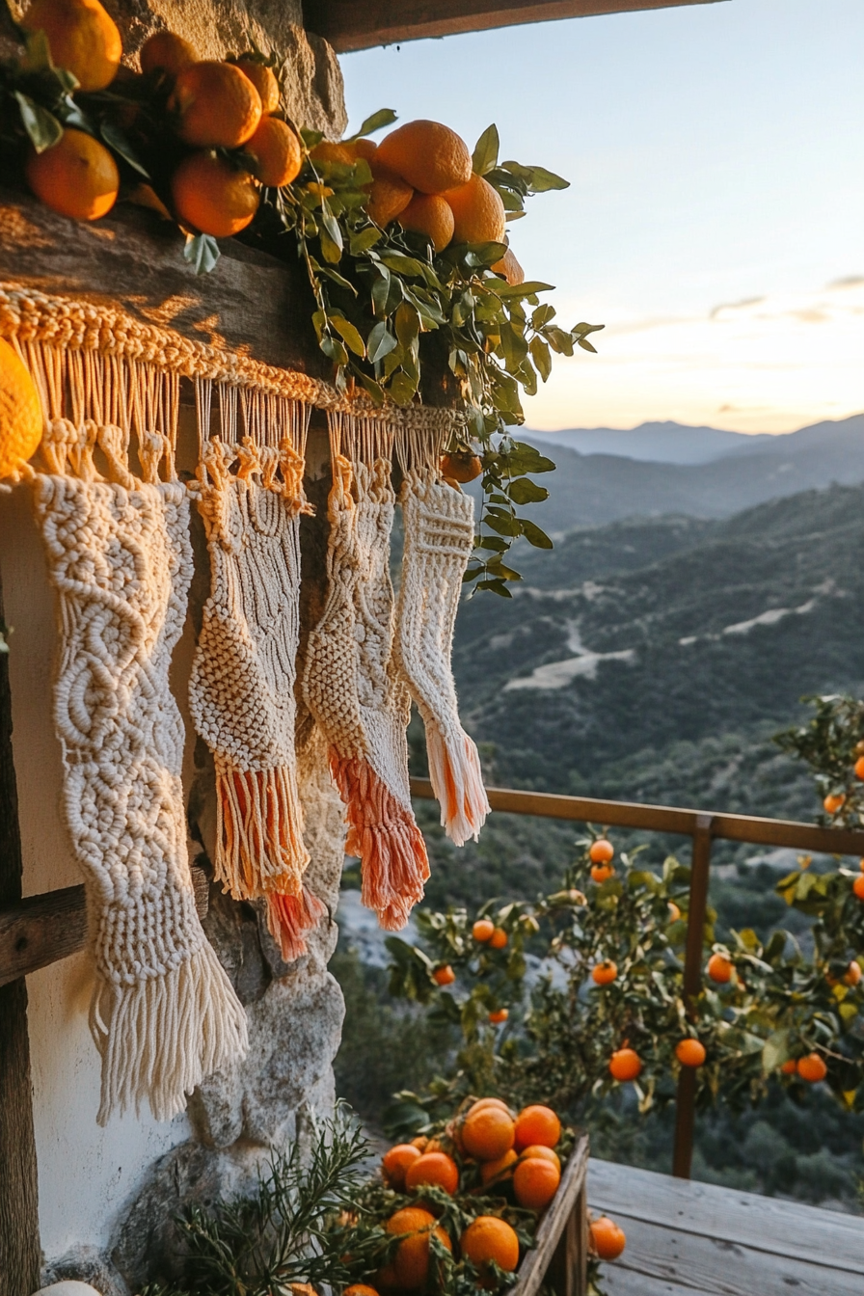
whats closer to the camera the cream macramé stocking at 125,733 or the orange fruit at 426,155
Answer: The cream macramé stocking.
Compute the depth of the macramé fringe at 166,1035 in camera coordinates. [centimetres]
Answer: Approx. 93.3 centimetres.
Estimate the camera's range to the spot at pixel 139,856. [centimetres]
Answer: Approx. 93.2 centimetres.
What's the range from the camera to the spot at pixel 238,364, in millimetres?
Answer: Approx. 1034 millimetres.
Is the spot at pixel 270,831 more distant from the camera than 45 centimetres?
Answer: Yes.
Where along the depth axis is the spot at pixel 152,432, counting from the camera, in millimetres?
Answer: Approx. 971 millimetres.
